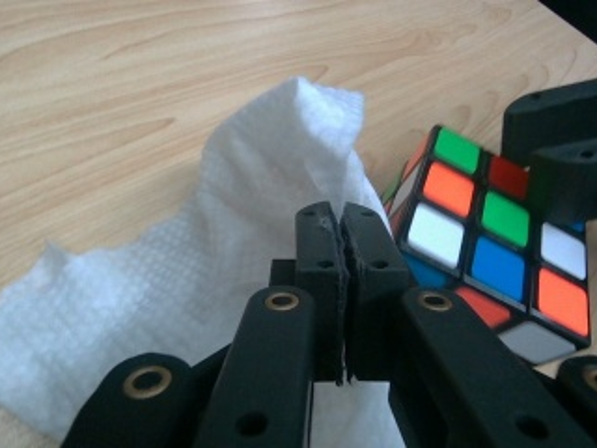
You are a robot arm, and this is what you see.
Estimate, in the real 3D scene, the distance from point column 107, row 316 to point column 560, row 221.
14 cm

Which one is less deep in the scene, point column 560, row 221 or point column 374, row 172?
Point column 560, row 221

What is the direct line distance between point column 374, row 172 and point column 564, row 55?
25 cm

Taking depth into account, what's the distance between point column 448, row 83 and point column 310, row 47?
9 cm

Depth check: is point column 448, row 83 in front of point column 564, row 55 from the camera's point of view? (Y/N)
Y

